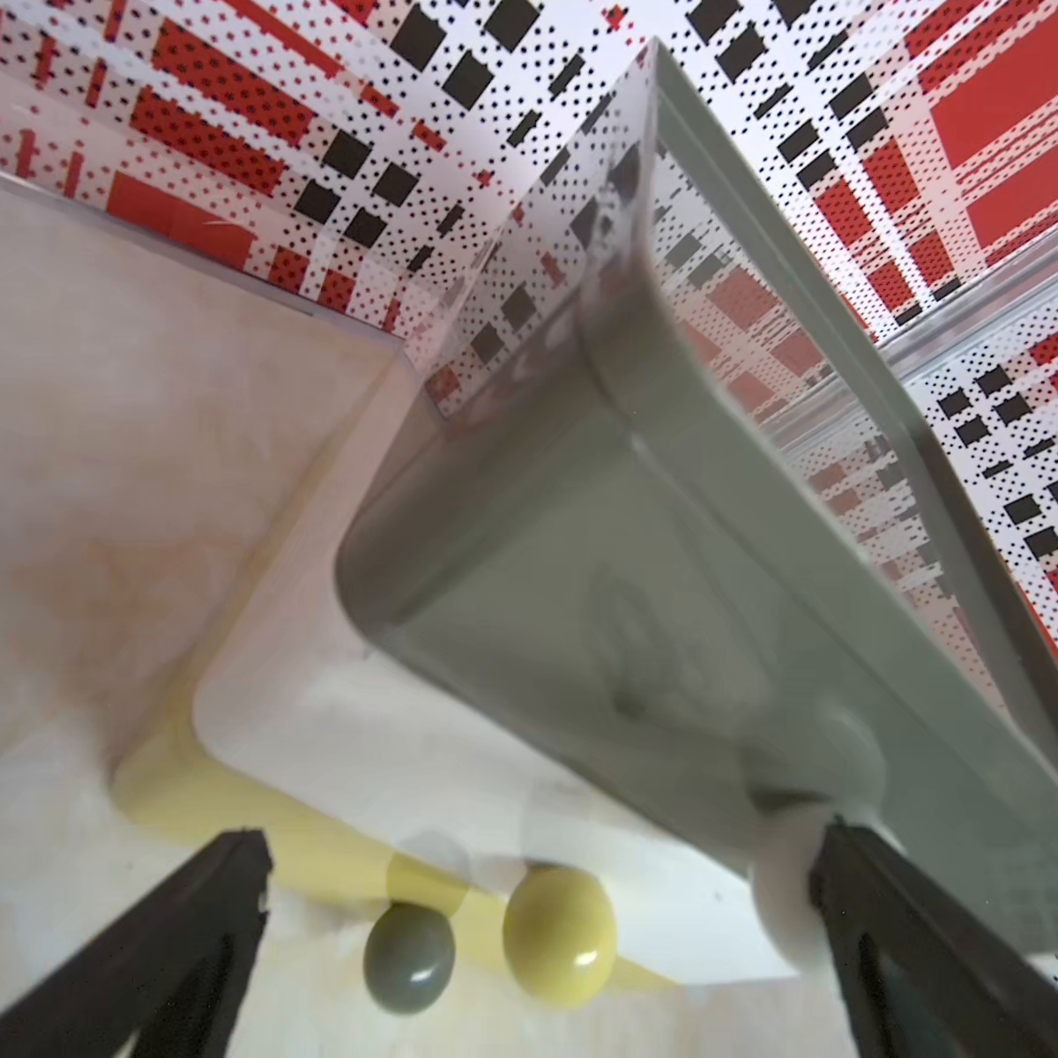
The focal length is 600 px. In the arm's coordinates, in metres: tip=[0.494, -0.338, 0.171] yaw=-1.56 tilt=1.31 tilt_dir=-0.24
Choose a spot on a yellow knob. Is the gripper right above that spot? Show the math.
Yellow knob: at (557, 935)
Spot straight below the gripper: (194, 976)
Error right in the picture ≈ 0.045 m
Error up in the picture ≈ 0.002 m
Picture right, in the arm's axes = (cos(yaw), sin(yaw)) = (cos(-1.56), sin(-1.56)) = (0.011, -1.000)
Picture up, in the arm's axes = (-sin(yaw), cos(yaw)) = (1.000, 0.011)
Move = error right * picture right + error up * picture up = 0.045 * (0.011, -1.000) + 0.002 * (1.000, 0.011) = (0.002, -0.045) m
Goal = tip + move = (0.494, -0.338) + (0.002, -0.045) = (0.496, -0.383) m
Length of the move = sqrt(0.002^2 + (-0.045)^2) = 0.045 m
Lined up (within 0.02 m)? 0.045 >= 0.02, so no
